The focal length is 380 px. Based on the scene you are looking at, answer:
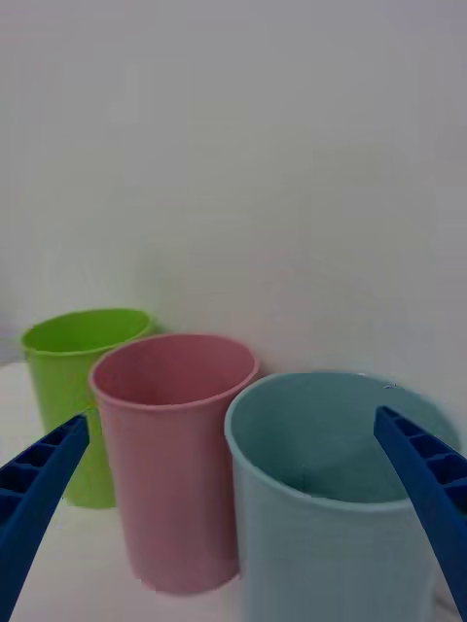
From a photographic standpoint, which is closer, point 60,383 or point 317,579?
point 317,579

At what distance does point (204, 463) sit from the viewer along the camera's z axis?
1.071 feet

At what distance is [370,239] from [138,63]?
34.2 centimetres

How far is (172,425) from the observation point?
1.001ft

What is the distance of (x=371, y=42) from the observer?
28.6 cm

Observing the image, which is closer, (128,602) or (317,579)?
(317,579)

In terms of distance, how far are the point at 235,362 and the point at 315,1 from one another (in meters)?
0.330

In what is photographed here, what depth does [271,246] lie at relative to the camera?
1.274 feet

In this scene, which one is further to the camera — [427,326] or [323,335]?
[323,335]

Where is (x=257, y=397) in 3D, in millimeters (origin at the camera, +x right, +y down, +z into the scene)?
(24, 72, 331)

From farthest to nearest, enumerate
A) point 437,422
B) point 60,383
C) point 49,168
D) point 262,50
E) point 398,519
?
1. point 49,168
2. point 60,383
3. point 262,50
4. point 437,422
5. point 398,519

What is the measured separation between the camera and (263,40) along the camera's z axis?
0.339m

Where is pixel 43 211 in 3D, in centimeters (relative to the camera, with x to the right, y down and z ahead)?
(-33.9, -18.7, 69.3)

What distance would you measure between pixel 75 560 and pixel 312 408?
0.313 metres

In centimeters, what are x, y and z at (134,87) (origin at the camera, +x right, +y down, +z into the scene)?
(-11.4, -27.3, 45.6)

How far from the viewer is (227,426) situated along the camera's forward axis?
272 millimetres

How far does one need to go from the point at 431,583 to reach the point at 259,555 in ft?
0.384

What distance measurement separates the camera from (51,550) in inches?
16.79

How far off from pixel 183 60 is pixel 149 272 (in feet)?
0.845

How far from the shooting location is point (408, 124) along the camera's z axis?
0.283 m

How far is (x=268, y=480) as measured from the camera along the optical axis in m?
0.224

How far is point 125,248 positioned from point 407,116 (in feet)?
1.301

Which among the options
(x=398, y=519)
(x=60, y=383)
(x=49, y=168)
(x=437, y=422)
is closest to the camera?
(x=398, y=519)
